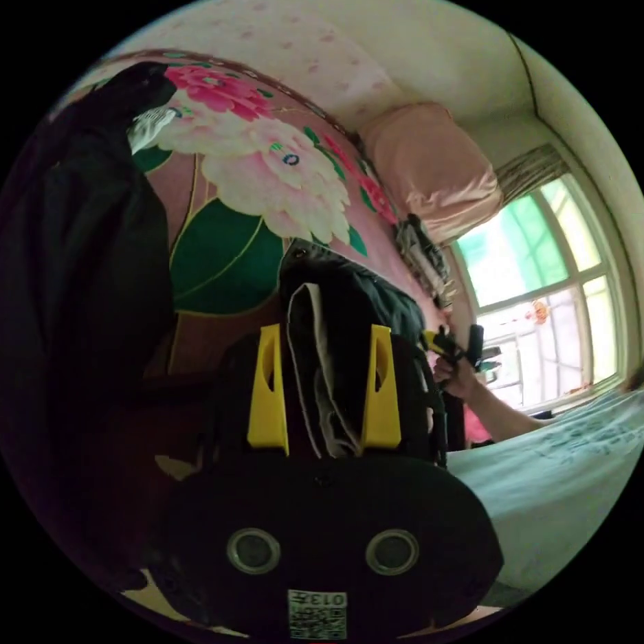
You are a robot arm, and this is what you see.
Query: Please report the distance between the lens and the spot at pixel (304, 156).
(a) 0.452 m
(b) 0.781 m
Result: (a)
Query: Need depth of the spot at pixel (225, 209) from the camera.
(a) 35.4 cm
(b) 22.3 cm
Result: (b)
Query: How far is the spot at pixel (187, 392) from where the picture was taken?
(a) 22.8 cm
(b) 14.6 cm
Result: (b)
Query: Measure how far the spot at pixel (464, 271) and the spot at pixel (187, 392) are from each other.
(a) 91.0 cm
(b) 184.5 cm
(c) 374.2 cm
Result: (b)
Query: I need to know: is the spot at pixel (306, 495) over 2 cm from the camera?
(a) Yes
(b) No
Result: (a)
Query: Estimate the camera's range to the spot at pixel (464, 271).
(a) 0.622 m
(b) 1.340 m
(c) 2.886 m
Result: (b)
